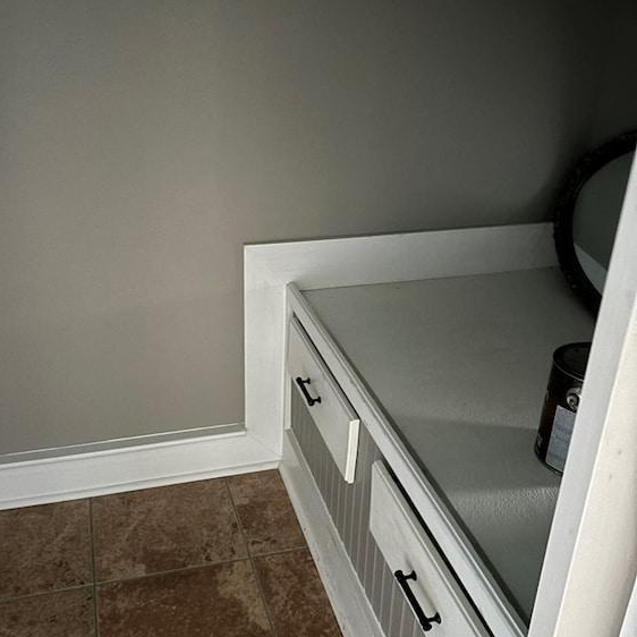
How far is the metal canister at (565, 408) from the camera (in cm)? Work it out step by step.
Edges: (574, 342), (547, 468)
True size ≈ 18.3 cm
Size in pixels = √((574 − 547)² + (468 − 342)²) = 129 px
Focal length ≈ 800 px
Distance from the camera = focal length × true size / size in pixels = 800 × 18.3 / 129 = 113.5 cm
